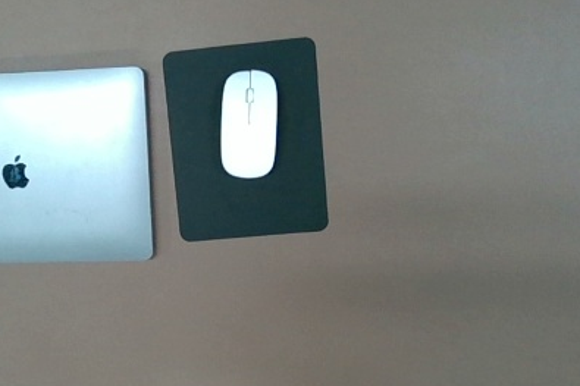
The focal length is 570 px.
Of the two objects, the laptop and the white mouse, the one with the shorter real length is the white mouse.
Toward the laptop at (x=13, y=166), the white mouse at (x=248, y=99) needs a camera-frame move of 26.0 centimetres to the left, 6.8 centimetres down and 3.6 centimetres forward.
